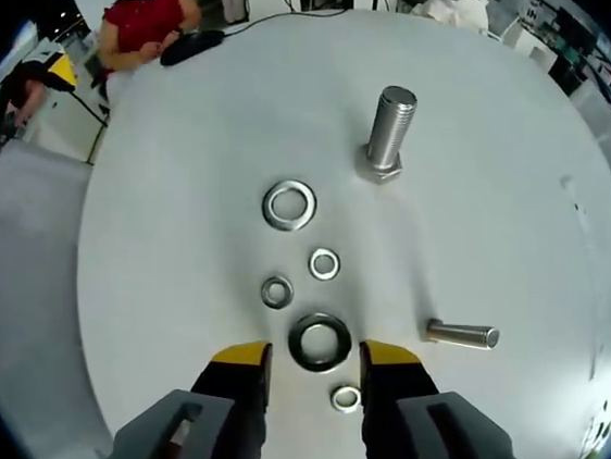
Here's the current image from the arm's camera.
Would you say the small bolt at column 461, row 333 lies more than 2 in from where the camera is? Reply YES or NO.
YES
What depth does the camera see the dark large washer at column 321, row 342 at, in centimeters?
about 12.4 cm
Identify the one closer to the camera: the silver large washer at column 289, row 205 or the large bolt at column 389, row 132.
the large bolt
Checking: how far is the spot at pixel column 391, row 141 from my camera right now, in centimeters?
about 12.2 cm
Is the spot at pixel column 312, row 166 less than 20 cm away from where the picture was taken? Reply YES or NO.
YES
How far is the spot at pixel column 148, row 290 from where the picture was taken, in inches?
about 5.6 in
